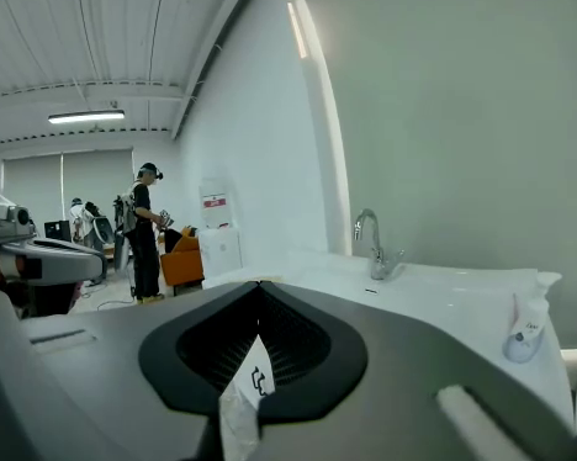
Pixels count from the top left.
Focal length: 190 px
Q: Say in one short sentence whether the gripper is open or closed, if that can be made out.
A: It isn't clear from this view whether the gripper is open or closed.
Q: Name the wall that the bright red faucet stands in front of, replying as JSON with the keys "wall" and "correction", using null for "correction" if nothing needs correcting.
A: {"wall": "the grey-green wall on the right", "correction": "The faucet is silver, not bright red."}
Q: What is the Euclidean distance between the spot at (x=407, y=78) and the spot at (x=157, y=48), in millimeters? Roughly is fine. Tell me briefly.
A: About 2461 millimeters apart.
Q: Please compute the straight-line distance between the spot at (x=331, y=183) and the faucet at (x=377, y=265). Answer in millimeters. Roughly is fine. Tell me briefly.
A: Looks like 432 millimeters.
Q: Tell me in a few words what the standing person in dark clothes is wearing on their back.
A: A backpack
